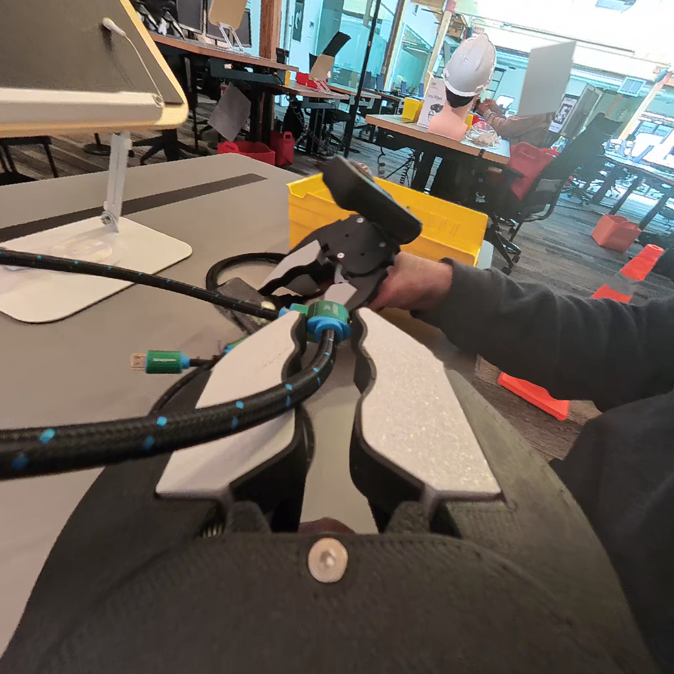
Could you tell me how far apart the green HDMI plug at pixel (328,311) and pixel (97,619) really are (metres)?
Approximately 0.11 m.
What's the depth of pixel (560,169) in this frame (metres)?
Approximately 2.16 m.
In this image, which is closer: pixel (599,399) or the green HDMI plug at pixel (328,311)?
The green HDMI plug at pixel (328,311).
Which is nearest the camera out of pixel (409,177) and pixel (604,210)?
Pixel (409,177).
